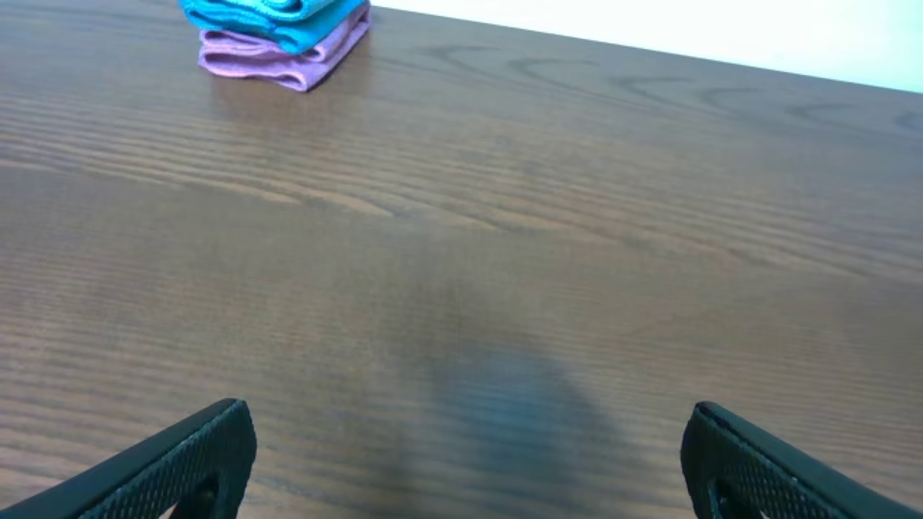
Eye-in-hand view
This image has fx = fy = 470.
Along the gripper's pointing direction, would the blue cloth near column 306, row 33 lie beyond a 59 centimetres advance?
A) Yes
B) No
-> B)
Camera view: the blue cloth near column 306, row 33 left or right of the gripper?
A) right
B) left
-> B)
